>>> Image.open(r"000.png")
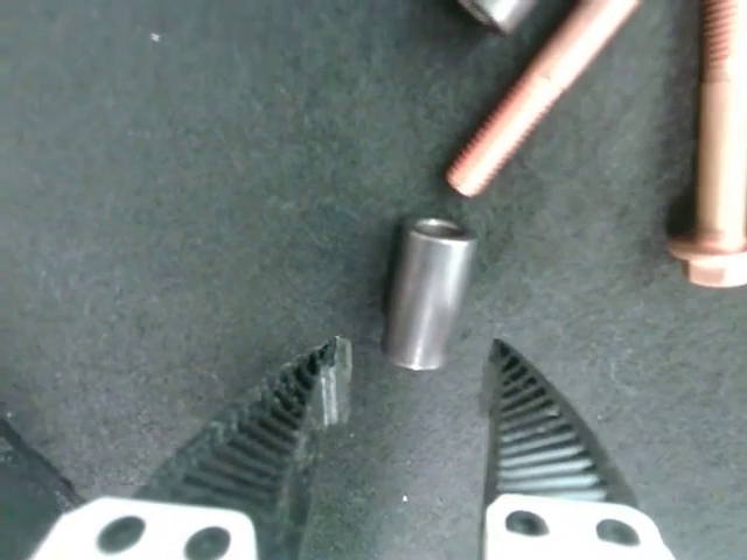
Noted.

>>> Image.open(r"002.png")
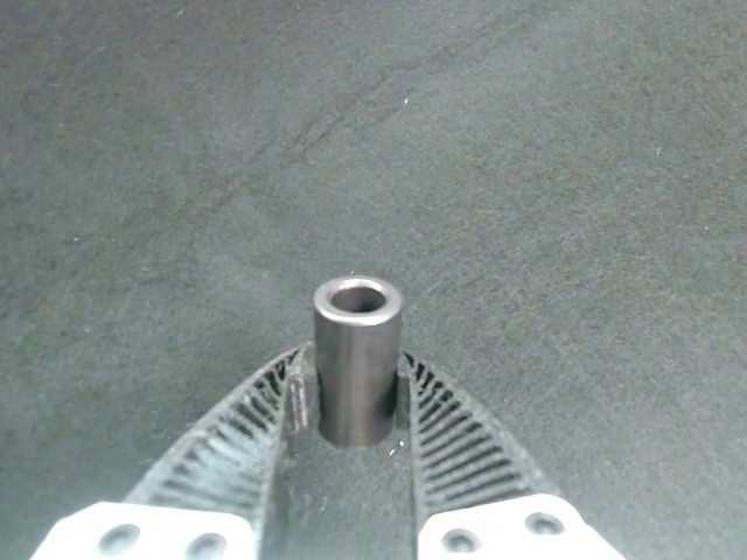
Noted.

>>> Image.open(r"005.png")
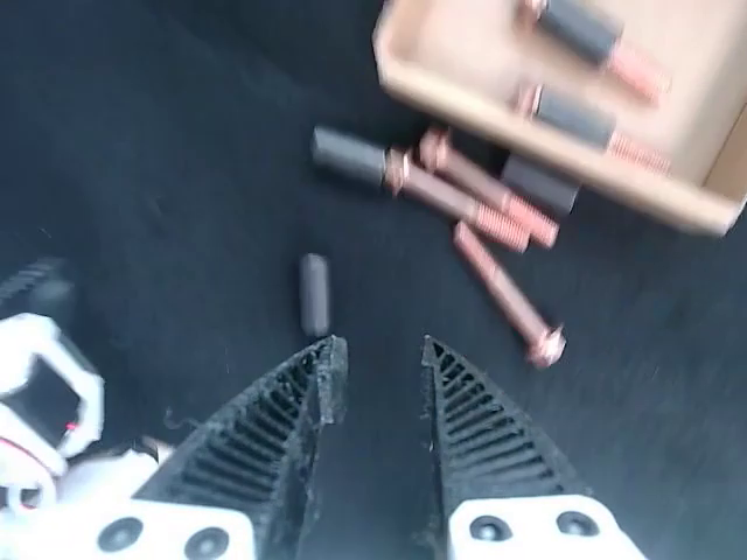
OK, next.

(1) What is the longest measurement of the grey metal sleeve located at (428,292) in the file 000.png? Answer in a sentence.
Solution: The maximum extent of the grey metal sleeve located at (428,292) in the file 000.png is roughly 0.038 meters.
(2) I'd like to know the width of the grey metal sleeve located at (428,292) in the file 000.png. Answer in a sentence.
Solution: A grasp on the grey metal sleeve located at (428,292) in the file 000.png requires a jaw opening of about 0.018 meters.
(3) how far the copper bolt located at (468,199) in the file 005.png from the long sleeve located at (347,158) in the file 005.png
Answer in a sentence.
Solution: The segment joining the copper bolt located at (468,199) in the file 005.png and the long sleeve located at (347,158) in the file 005.png has a length of 0.060 meters.
